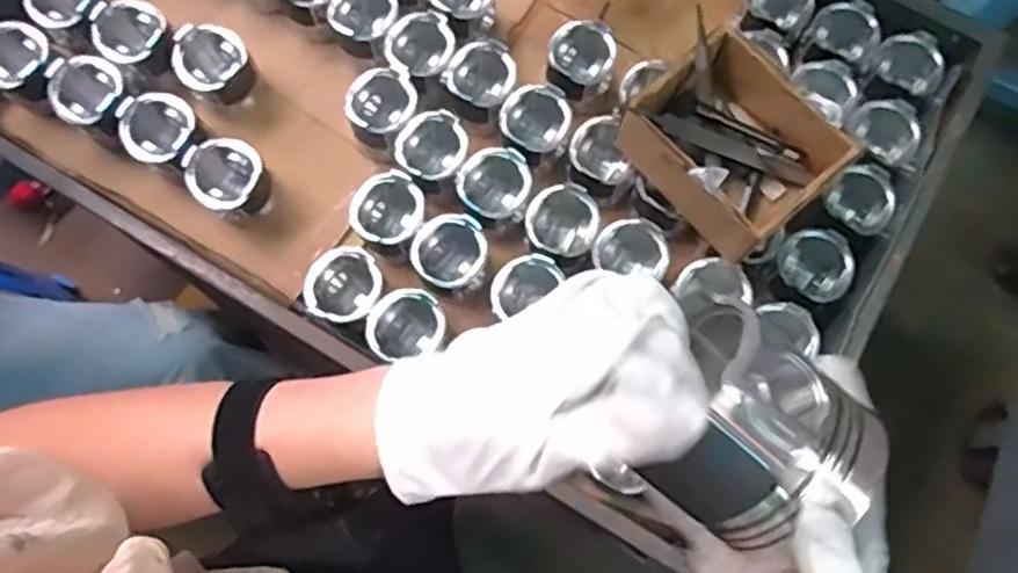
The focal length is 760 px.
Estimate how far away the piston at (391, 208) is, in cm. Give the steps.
Edge pixels: (348, 208), (425, 208)
Physical span ≈ 9.0 cm
Apparent span = 425 - 348 = 77 px
Depth = focal length × physical span / apparent span = 760 × 9.0 / 77 = 88.8 cm
